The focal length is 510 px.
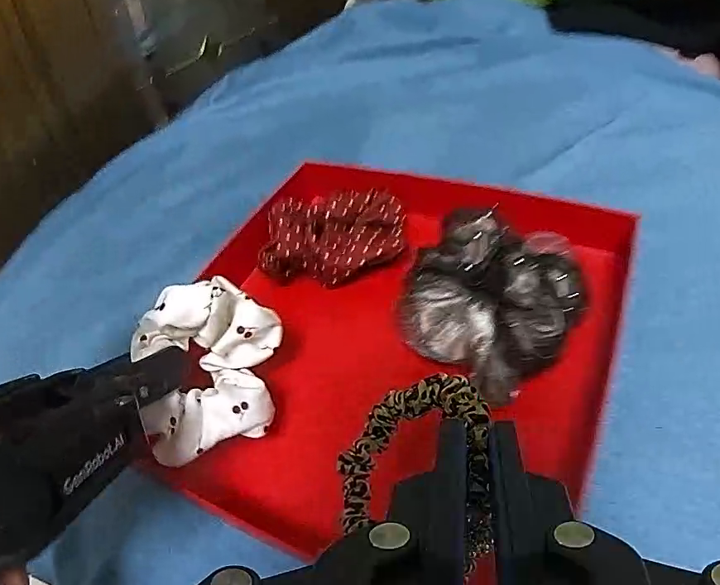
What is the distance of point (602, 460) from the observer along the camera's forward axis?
20.4 cm

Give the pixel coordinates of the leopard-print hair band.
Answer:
(395, 423)

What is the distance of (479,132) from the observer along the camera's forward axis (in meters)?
0.408

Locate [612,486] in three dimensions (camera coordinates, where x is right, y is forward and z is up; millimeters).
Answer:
(109, 194, -88)

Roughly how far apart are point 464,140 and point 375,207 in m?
0.134

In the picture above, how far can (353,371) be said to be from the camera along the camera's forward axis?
0.870ft

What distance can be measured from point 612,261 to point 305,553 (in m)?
0.232

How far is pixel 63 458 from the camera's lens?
0.122m

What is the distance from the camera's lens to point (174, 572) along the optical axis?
0.211 m

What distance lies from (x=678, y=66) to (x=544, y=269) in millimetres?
404

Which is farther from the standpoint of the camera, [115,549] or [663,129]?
[663,129]

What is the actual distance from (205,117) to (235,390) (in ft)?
1.335

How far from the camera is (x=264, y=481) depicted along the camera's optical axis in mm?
232

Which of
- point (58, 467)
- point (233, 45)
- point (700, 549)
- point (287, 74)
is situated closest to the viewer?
point (58, 467)

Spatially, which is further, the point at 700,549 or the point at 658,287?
the point at 658,287

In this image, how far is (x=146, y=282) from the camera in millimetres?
365

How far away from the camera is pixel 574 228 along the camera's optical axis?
0.284 meters

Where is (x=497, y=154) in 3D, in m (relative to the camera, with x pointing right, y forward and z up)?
(0.106, 0.381, 0.110)
